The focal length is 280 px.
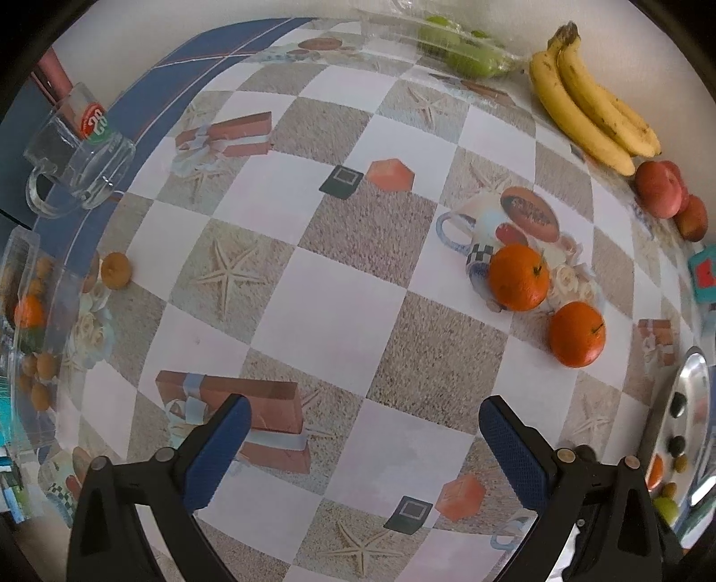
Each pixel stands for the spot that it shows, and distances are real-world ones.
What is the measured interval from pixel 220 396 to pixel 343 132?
191mm

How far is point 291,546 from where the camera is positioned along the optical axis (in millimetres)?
118

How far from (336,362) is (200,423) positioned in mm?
89

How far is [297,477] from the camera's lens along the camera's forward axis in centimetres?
12.8

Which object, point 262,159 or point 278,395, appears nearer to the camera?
point 278,395

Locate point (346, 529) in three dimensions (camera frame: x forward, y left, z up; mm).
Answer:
(122, 9, -122)

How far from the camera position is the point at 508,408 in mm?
92

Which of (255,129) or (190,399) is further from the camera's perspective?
(255,129)

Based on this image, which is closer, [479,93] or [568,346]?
[568,346]

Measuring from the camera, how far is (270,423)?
0.436 feet

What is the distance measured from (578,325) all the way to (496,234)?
0.078 m

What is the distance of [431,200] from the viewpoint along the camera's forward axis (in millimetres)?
160

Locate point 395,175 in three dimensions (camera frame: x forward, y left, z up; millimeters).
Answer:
(162, -22, 91)

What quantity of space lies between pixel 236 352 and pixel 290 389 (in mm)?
37

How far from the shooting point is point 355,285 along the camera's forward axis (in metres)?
0.148

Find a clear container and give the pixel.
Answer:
(27,323)

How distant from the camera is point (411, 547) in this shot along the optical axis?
12.0 centimetres

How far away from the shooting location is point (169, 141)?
0.543 feet

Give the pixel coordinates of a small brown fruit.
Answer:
[115, 270]

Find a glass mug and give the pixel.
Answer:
(76, 152)
